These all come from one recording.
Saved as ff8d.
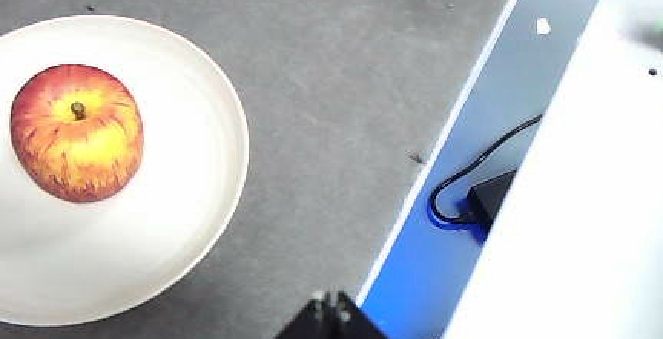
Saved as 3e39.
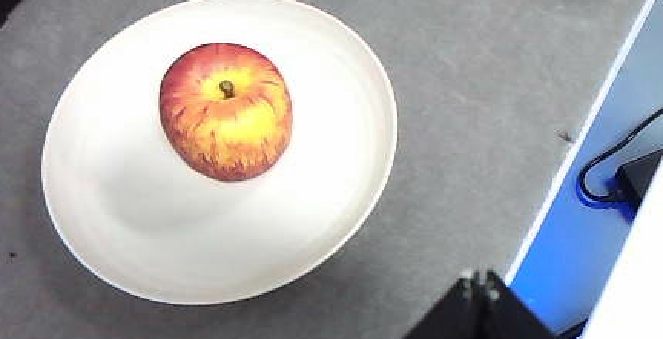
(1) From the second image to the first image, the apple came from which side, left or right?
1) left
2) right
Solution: 2) right
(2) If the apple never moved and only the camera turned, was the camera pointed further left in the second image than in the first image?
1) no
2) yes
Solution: 2) yes
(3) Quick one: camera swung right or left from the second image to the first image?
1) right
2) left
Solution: 1) right
